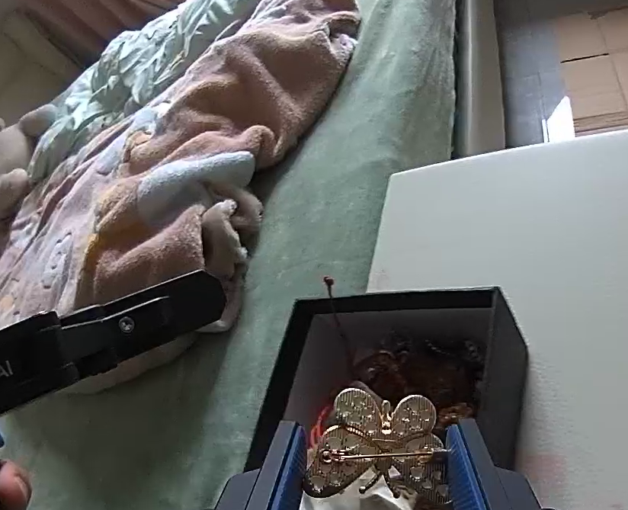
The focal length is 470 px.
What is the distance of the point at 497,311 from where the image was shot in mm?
165

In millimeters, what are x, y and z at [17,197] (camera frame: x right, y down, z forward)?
(-894, -197, 1203)

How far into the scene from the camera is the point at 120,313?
13.3cm

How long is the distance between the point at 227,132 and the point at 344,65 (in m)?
0.14

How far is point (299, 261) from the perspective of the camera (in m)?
0.34

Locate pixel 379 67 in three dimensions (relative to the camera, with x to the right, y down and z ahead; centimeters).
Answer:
(6.3, -19.9, 46.5)

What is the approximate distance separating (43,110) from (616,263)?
5.216 feet

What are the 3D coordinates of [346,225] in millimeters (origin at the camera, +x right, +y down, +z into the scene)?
(23, -22, 339)

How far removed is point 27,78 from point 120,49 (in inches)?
48.67

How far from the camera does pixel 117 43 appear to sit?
3.905ft

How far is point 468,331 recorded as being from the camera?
0.639ft

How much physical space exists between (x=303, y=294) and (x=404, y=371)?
5.13 inches

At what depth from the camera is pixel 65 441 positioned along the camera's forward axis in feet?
1.40

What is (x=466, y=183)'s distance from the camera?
0.29m

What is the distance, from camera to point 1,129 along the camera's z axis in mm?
1377

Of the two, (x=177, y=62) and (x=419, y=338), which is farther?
(x=177, y=62)

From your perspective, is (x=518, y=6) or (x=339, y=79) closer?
(x=339, y=79)

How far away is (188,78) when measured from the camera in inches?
20.42

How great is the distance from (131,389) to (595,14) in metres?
1.33

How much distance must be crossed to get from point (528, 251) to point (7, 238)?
141.1 centimetres

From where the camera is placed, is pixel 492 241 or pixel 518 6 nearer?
pixel 492 241

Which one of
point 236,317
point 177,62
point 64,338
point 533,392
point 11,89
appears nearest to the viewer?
point 64,338

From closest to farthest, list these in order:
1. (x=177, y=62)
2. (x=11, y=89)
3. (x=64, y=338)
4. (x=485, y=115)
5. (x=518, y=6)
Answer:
(x=64, y=338), (x=485, y=115), (x=177, y=62), (x=518, y=6), (x=11, y=89)
